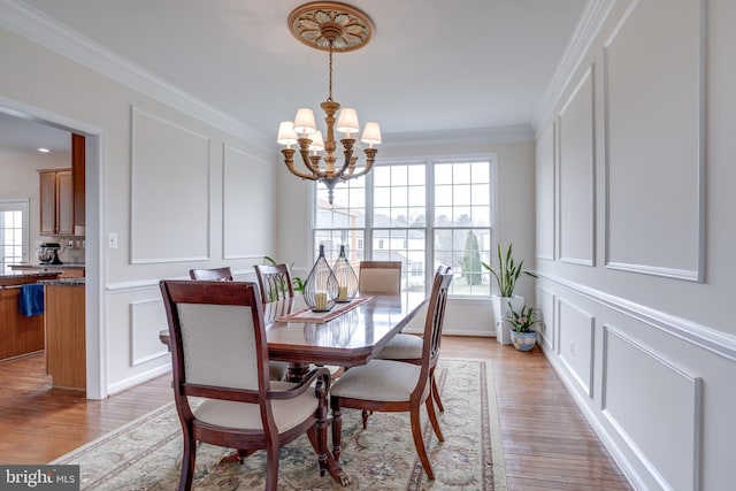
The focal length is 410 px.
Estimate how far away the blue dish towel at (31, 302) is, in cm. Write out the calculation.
Endpoints: (31, 283), (31, 316)
Physical size ≈ 35.3 cm
Size in the image = 316 − 283 = 33 px
Depth = focal length × physical size / size in the image = 410 × 35.3 / 33 = 438.6 cm
